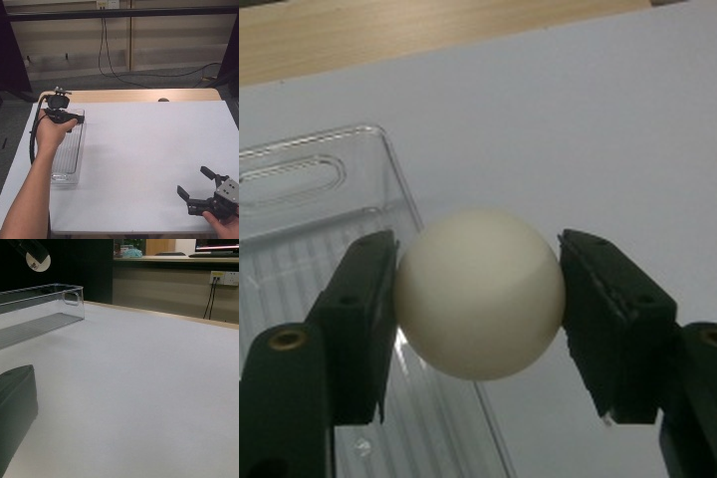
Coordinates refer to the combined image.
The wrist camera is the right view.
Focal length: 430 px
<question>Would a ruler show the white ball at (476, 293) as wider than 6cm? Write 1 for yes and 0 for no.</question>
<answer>0</answer>
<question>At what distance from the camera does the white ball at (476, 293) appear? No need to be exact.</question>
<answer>9cm</answer>
